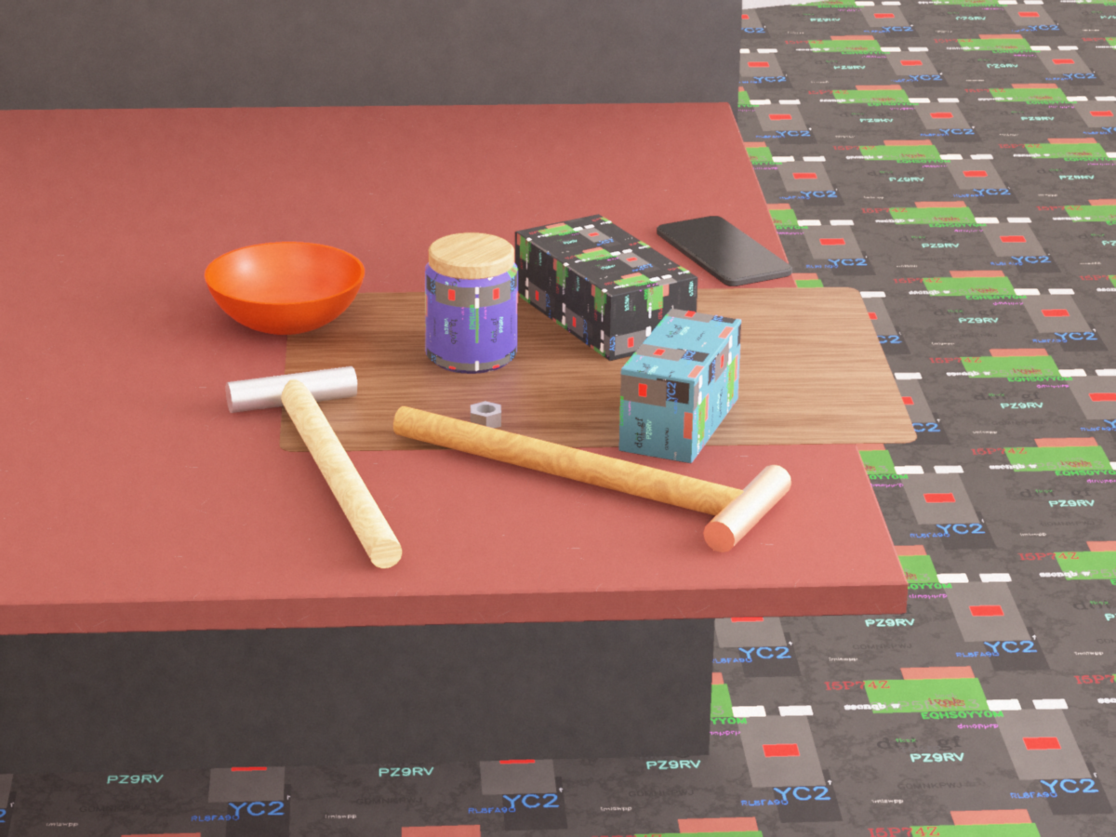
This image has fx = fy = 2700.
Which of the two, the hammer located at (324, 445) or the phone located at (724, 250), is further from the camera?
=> the phone
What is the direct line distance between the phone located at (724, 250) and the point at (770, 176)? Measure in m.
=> 2.7 metres
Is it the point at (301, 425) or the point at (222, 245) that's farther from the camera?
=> the point at (222, 245)
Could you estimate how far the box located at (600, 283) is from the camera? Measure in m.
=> 2.4 metres
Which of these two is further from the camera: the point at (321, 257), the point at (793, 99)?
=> the point at (793, 99)
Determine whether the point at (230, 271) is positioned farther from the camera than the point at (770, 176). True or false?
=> false
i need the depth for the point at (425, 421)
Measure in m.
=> 2.3 metres
